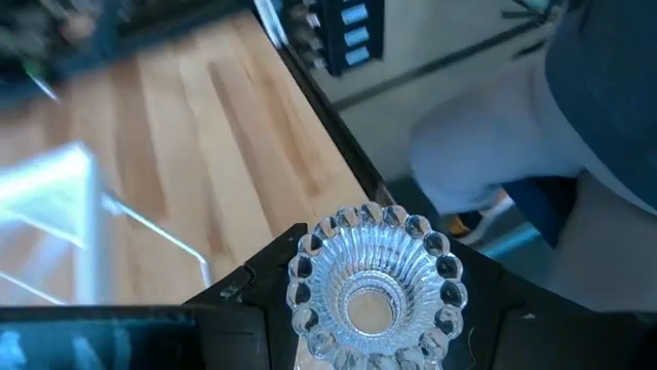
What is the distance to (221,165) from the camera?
0.363 metres

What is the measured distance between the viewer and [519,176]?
0.671 m

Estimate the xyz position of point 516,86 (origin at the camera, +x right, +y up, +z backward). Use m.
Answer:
(0.350, 0.190, -0.621)

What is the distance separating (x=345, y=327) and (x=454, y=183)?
0.734 m

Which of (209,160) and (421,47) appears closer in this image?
(209,160)

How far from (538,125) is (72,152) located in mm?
654

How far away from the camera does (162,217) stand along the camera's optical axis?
1.106 feet

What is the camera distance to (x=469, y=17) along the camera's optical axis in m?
1.913

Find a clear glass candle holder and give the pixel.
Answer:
[377,285]

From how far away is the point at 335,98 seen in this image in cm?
166.9

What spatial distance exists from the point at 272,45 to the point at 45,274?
0.375 metres

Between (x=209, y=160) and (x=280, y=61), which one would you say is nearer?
(x=209, y=160)

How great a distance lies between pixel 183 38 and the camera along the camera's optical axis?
50.7 cm

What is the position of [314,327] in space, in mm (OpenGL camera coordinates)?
(-4, -31, -74)

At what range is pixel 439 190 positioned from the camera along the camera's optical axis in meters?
0.796

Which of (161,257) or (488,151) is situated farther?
(488,151)

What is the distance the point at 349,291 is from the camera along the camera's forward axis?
79 millimetres

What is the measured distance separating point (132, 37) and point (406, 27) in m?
1.767
